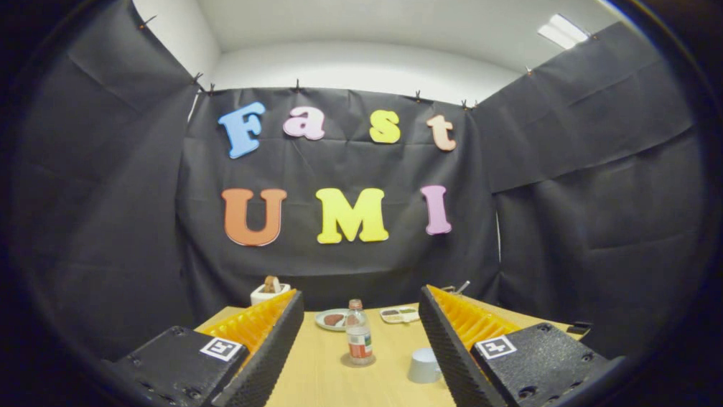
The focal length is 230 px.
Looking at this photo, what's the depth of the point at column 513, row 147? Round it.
111 cm
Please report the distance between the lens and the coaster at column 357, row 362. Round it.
46 cm
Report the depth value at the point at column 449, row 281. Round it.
115 cm
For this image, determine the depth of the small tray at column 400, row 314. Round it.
87 cm
